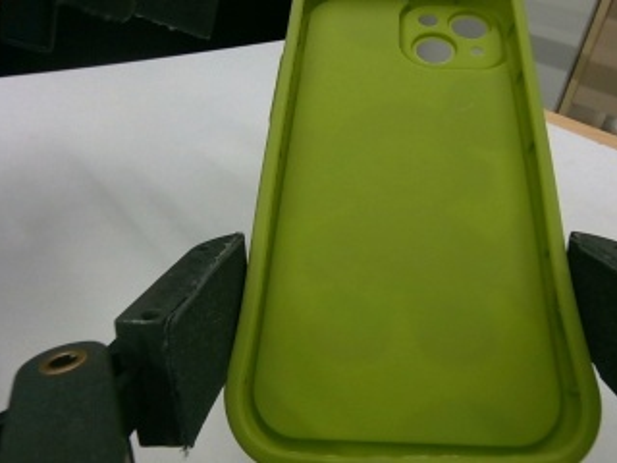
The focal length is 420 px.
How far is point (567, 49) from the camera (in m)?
1.31
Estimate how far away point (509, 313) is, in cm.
9.3
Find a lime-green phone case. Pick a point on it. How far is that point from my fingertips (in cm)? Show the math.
Where the fingertips would meet: pixel (402, 255), depth ~ 11.2 cm
Lime-green phone case: pixel (411, 355), depth ~ 9.0 cm
Ahead = object depth - fingertip depth = 9.0 - 11.2 = -2.2 cm
Right of the fingertips ~ 0.0 cm
Down from the fingertips ~ 2.0 cm
Straight-line distance = sqrt(ahead**2 + right**2 + down**2) = sqrt((-2.2)**2 + 0.0**2 + 2.0**2) = 3.0 cm
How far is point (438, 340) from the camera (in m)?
0.09
